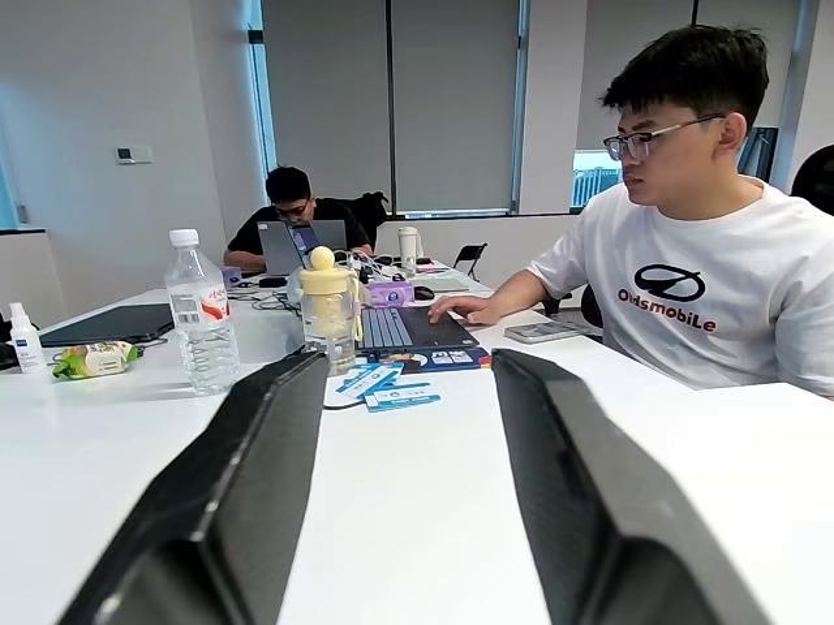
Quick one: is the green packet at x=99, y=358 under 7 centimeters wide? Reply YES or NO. YES.
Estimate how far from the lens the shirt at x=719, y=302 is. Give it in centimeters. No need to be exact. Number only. 65
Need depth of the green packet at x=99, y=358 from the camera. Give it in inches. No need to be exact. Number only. 25
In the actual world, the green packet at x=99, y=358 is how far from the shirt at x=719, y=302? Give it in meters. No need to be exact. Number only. 1.01
